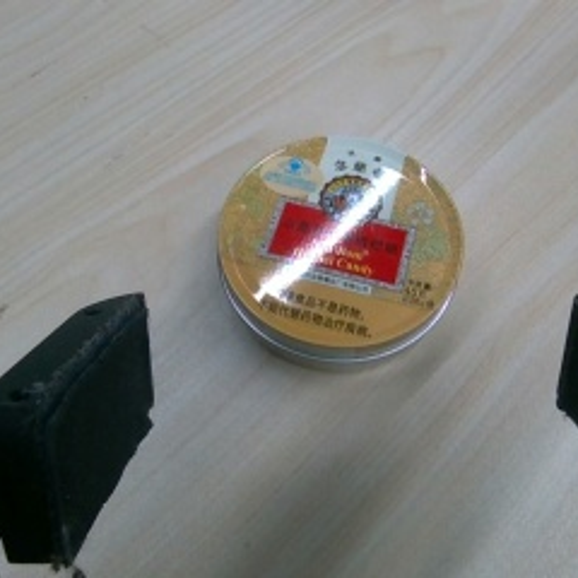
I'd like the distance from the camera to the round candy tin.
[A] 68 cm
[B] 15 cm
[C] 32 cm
B
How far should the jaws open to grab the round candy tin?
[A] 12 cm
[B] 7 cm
B
